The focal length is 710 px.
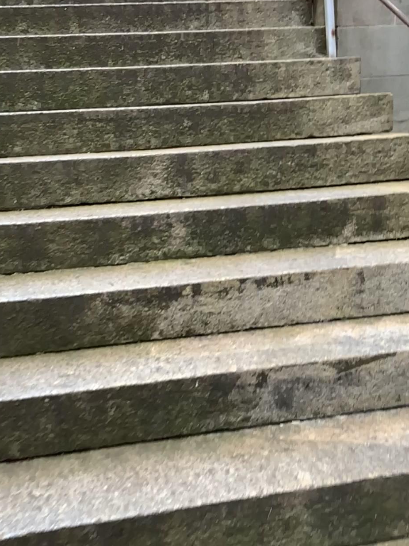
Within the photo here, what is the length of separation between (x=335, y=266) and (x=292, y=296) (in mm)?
159

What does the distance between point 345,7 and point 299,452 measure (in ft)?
8.67

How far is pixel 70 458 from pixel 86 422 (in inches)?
3.8

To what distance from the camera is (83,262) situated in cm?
225

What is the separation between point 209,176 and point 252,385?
3.56 feet

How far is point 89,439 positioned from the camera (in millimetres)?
1721

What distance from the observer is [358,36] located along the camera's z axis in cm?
363

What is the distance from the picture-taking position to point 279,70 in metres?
3.38

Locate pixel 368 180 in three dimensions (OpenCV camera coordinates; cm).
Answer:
(65, -37, 285)

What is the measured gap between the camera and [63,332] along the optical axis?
1.97m

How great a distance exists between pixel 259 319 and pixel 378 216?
697mm

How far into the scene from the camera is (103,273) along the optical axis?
214cm

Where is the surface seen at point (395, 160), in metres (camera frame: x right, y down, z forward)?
(0.76, -0.45, 2.87)

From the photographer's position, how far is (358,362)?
6.14 ft

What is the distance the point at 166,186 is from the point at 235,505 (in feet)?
4.48

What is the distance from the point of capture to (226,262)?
216cm

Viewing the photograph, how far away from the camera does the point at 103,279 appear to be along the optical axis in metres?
2.08

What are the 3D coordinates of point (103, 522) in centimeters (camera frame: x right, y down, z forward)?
(-21, 51, 144)
